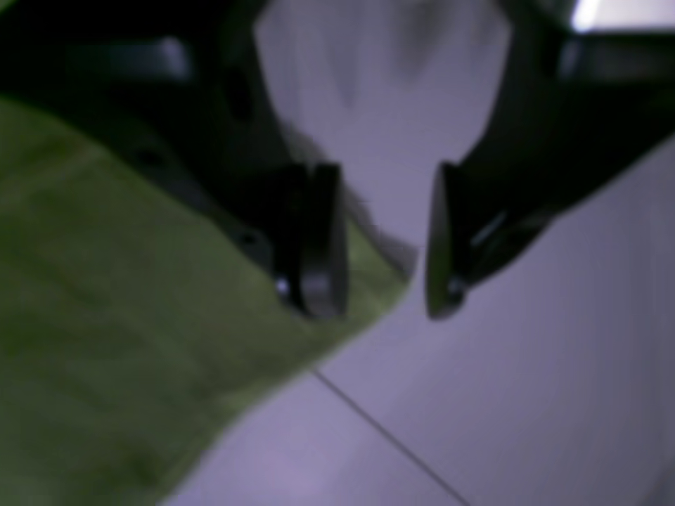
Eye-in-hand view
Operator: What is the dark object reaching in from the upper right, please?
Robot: It is one of the gripper's fingers.
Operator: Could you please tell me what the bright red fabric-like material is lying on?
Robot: It's olive green, on a pale surface.
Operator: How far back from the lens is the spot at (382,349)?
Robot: 19.9 centimeters
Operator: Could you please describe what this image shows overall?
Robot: This is a blurry, dim view from a gripper camera, with two dark gripper fingers reaching in from the top. A piece of olive-green material that looks like fabric covers the lower left. It lies on a pale, purplish-grey surface with a thin dark line running across it.
